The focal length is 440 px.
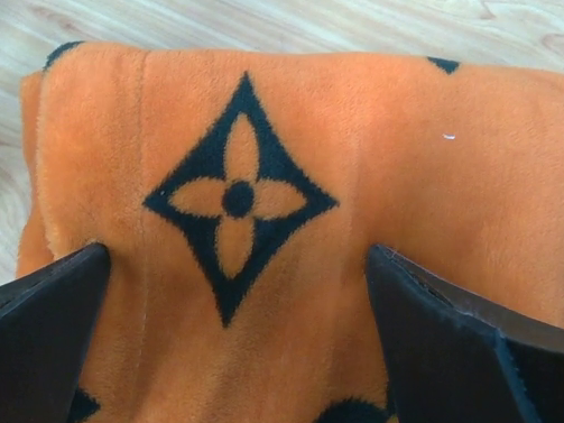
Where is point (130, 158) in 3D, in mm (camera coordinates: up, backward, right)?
(17, -136, -48)

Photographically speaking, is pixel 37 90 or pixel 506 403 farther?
pixel 37 90

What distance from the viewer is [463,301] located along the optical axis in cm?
9.8

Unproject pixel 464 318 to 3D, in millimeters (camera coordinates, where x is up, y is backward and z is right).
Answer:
(-21, -88, 36)

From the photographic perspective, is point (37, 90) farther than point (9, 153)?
No

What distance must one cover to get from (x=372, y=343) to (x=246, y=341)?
0.135ft

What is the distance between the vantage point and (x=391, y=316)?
12.6 cm

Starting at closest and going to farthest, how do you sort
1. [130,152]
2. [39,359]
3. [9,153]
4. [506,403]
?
[506,403]
[39,359]
[130,152]
[9,153]

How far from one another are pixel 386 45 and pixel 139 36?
11.7 centimetres

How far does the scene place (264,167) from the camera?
13.9 cm

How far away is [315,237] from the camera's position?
0.142 m

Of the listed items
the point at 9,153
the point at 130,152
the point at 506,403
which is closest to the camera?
the point at 506,403

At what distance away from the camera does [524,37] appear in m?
0.210

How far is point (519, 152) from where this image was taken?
0.146 metres

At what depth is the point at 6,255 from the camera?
0.625 ft

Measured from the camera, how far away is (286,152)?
0.457ft

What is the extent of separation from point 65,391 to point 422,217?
0.385 ft

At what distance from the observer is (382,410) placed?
0.142 meters

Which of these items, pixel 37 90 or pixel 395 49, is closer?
pixel 37 90

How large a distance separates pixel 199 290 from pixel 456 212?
87 millimetres

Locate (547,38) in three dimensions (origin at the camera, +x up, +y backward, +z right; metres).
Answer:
(0.082, -0.211, 0.126)

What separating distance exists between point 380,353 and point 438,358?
5.0 cm
